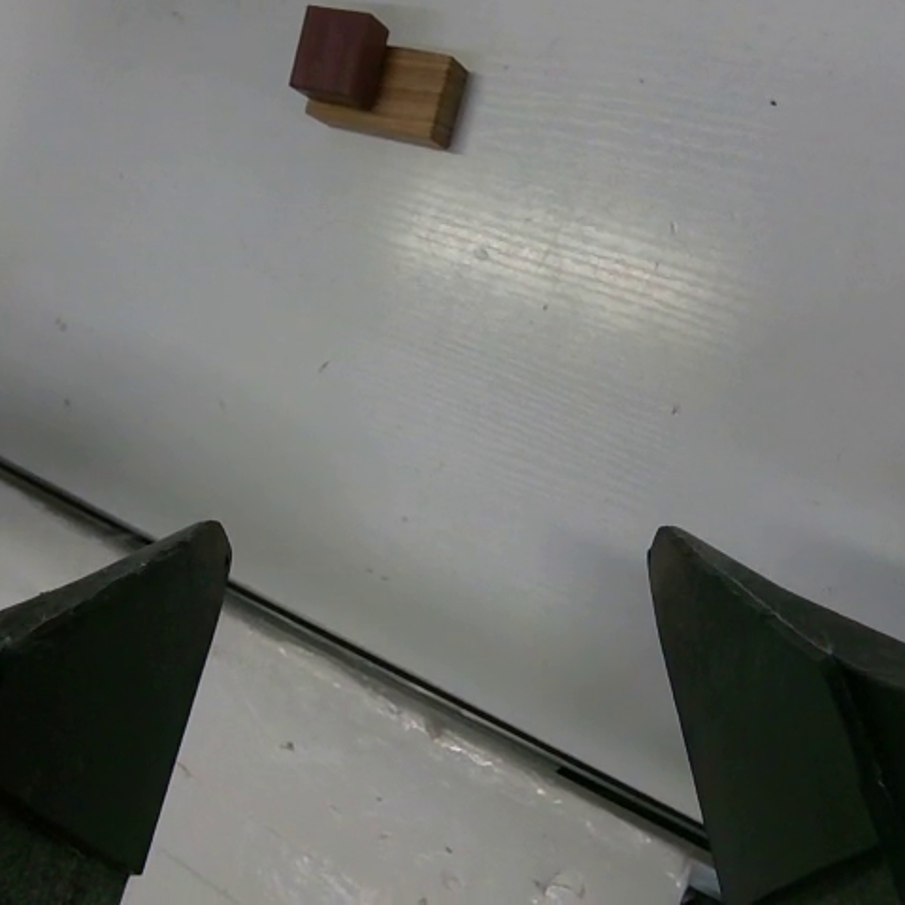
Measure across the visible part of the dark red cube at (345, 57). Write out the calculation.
Real size ~ 3.2 cm
Endpoints: (298, 48), (382, 64)
Apparent size = sqrt((382 - 298)**2 + (64 - 48)**2) = 86 px
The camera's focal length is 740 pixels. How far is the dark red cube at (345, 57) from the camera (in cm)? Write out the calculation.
Distance from the camera = focal length * real size / apparent size = 740 * 3.2 / 86 = 27.5 cm
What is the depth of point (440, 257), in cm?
28.9
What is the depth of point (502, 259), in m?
0.278
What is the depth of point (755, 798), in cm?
9.5
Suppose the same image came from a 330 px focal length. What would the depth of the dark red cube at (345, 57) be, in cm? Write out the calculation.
Distance from the camera = focal length * real size / apparent size = 330 * 3.2 / 86 = 12.3 cm
